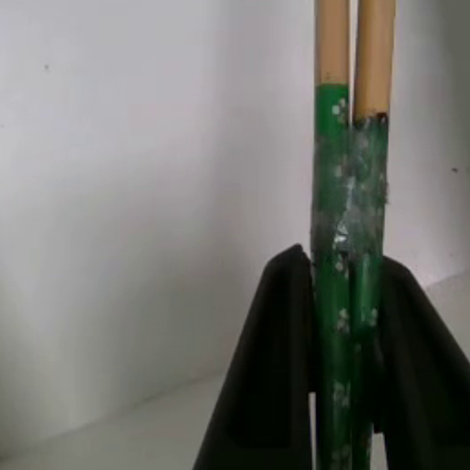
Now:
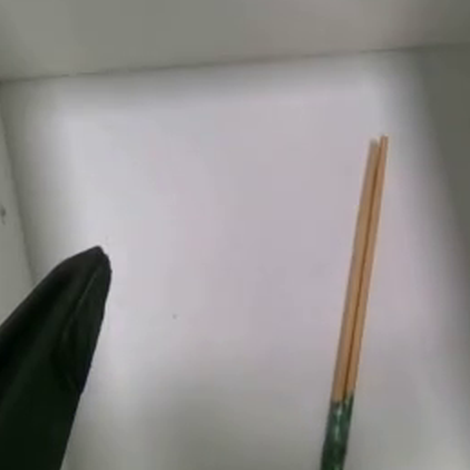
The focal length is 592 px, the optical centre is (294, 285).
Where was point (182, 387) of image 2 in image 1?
[72, 180]
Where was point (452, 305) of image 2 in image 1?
[417, 66]
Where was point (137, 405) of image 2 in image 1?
[12, 207]
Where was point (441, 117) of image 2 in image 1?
out of view
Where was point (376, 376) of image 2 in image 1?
hidden
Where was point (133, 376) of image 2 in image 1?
[0, 168]
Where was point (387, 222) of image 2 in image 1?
out of view
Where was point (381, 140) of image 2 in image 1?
out of view
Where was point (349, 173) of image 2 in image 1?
out of view
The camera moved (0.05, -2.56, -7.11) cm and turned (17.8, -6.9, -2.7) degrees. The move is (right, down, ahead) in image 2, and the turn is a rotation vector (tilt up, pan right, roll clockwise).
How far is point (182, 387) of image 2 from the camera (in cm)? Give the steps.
In image 1: (72, 180)
Lens distortion: small
With the camera's turn undone = (72, 180) rotated by (-17.8, 6.9, 2.7) degrees = (153, 358)
Shift in x = 153 - 182 = -29 px
Pixels from centre = 153 - 294 = -141 px
Depth = (focal length · move right - pixels from centre · move ahead) / shift = (592 · 0.05 - (-141) · (-7.11)) / (-29) = (29.6 - 1002.51) / (-29) = -972.91 / (-29) = 33.5 cm
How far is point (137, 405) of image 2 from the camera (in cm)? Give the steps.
In image 1: (12, 207)
Lens distortion: small
With the camera's turn undone = (12, 207) rotated by (-17.8, 6.9, 2.7) degrees = (94, 381)
Shift in x = 94 - 137 = -43 px
Pixels from centre = 94 - 294 = -200 px
Depth = (focal length · move right - pixels from centre · move ahead) / shift = (592 · 0.05 - (-200) · (-7.11)) / (-43) = (29.6 - 1422) / (-43) = -1392.4 / (-43) = 32.4 cm
